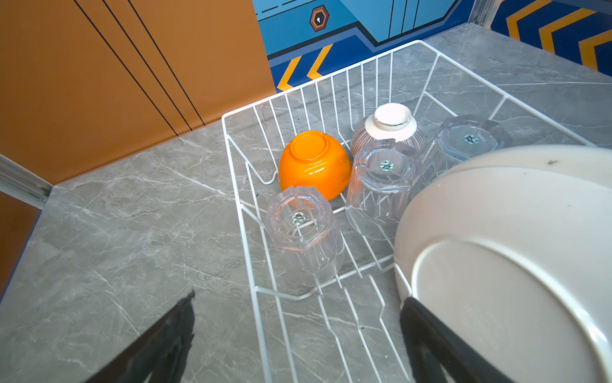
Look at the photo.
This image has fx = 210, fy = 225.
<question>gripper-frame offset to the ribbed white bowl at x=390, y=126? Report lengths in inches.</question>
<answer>You'd move 5.3in to the right, 1.0in up and 9.5in forward.</answer>
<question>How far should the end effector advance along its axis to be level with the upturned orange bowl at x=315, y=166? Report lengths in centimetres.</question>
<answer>I'd say 21.2cm.</answer>
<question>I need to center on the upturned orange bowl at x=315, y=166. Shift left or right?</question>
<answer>right</answer>
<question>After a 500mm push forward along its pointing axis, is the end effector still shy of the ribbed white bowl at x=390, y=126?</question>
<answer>Nope.</answer>
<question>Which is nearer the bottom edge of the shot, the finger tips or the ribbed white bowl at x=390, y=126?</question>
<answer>The finger tips are closer to the bottom edge than the ribbed white bowl at x=390, y=126.</answer>
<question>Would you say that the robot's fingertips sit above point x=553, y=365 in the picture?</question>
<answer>Yep.</answer>
